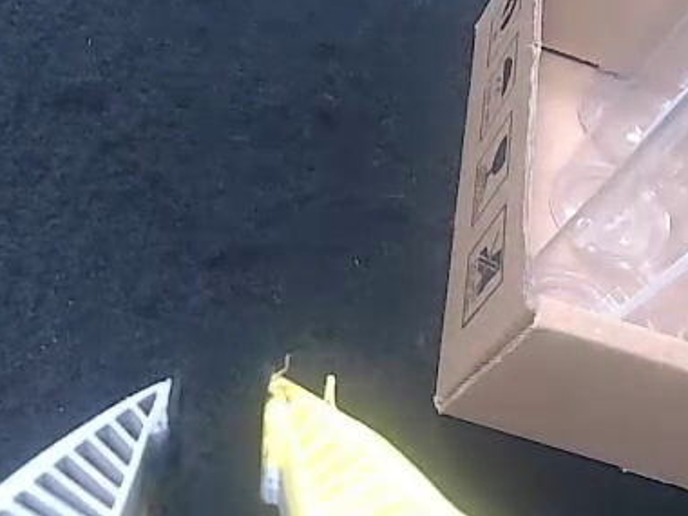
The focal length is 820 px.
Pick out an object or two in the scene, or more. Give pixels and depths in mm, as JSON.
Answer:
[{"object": "cardboard box", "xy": [612, 381], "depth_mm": 185}]

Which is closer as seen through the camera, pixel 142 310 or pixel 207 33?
pixel 142 310

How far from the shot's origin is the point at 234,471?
18.6 centimetres

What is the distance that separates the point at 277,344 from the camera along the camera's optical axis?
0.206 m

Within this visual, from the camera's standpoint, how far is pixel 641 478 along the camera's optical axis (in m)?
0.215

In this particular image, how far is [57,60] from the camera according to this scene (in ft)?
0.771

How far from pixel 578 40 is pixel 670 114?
104 millimetres

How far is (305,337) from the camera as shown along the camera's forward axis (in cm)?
20.9

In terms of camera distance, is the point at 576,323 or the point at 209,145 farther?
the point at 209,145

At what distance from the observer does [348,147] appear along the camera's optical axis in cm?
24.6

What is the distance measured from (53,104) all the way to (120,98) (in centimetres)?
1.9

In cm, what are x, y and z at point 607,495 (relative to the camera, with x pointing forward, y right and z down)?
(20.9, 6.4, 5.8)

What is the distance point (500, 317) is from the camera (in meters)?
0.179

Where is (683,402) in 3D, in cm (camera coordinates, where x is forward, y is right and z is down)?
(18.7, 7.3, 3.1)

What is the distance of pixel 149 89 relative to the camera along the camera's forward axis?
0.782 ft

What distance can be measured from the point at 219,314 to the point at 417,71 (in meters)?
0.112

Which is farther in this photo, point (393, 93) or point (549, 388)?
point (393, 93)
